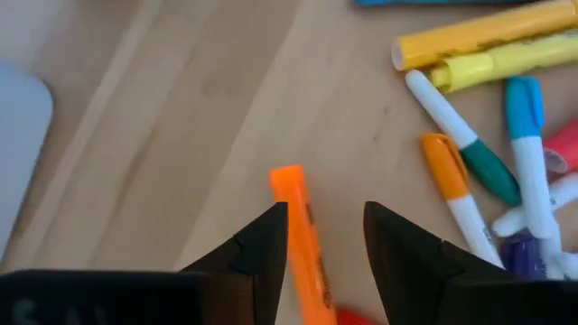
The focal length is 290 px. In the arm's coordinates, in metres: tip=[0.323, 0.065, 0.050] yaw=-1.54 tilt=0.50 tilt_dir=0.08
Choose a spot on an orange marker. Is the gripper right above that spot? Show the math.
Orange marker: pixel (303, 246)
Where the gripper would land: (313, 214)
Error right in the image: about -0.005 m
Error up in the image: about -0.016 m
Image right, in the arm's axes = (cos(yaw), sin(yaw)) = (cos(-1.54), sin(-1.54)) = (0.031, -1.000)
Image up, in the arm's axes = (-sin(yaw), cos(yaw)) = (1.000, 0.031)
Move = error right * image right + error up * image up = -0.005 * (0.031, -1.000) + (-0.016) * (1.000, 0.031) = (-0.016, 0.005) m
Target = tip + move = (0.323, 0.065) + (-0.016, 0.005) = (0.307, 0.070) m
Length of the move = sqrt((-0.016)^2 + 0.005^2) = 0.017 m
Lined up (within 0.02 m)? 0.017 < 0.02, so yes
